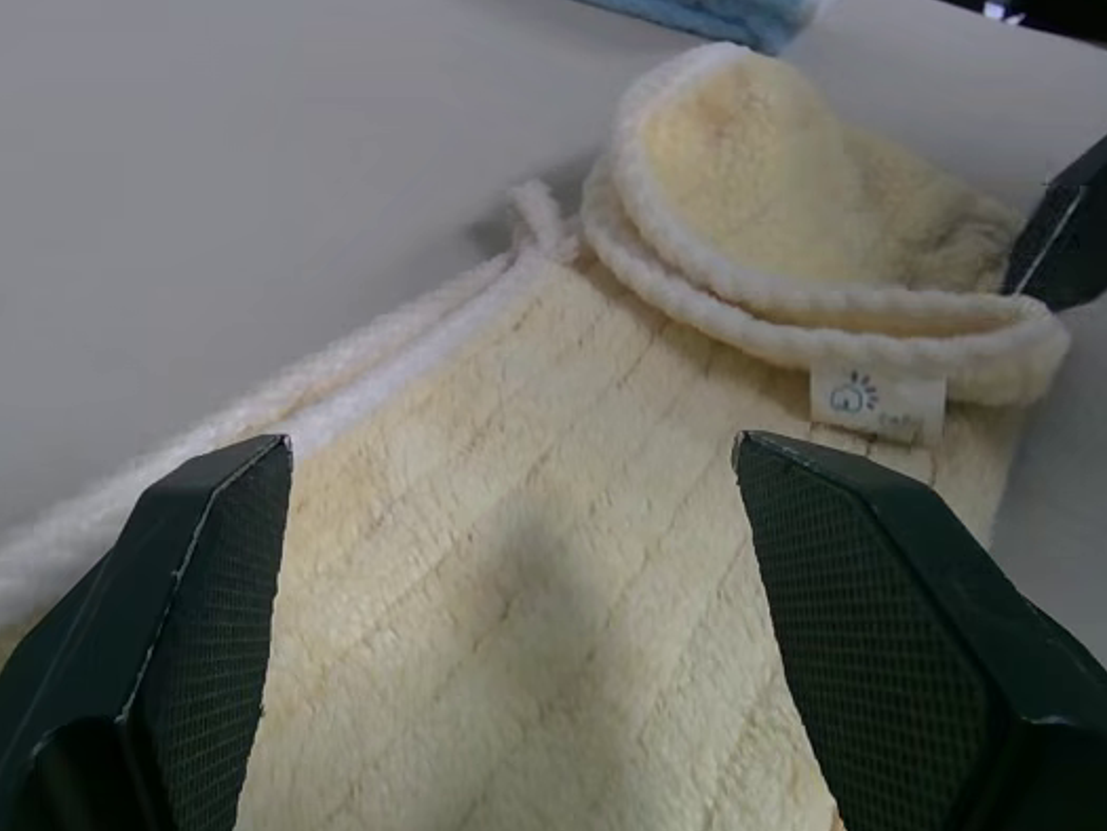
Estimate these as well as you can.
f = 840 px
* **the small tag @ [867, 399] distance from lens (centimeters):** 16.6
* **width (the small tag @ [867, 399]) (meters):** 0.014
